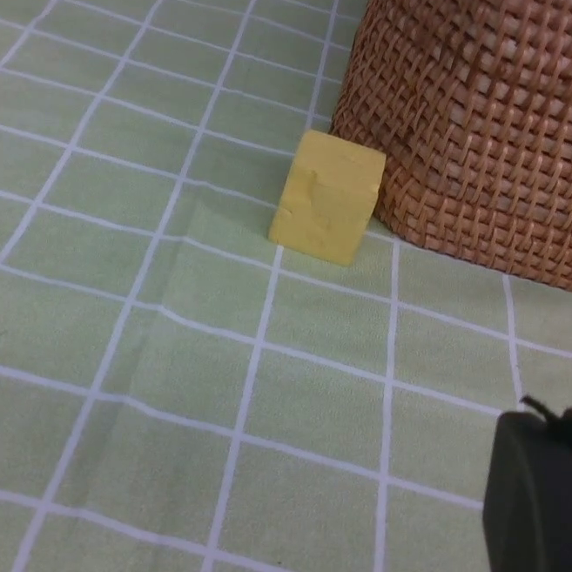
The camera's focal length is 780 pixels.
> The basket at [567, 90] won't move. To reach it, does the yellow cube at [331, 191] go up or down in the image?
up
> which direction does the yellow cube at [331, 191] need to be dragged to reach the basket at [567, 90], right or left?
right
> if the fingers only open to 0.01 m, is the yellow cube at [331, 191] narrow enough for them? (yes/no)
No.
